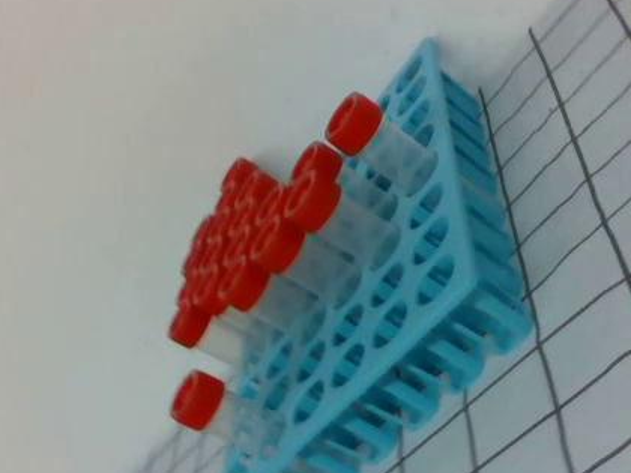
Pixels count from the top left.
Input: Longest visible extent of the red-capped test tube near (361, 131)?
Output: 58 mm.
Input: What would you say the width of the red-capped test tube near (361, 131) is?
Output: 23 mm.
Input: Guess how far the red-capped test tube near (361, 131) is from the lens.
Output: 442 mm.
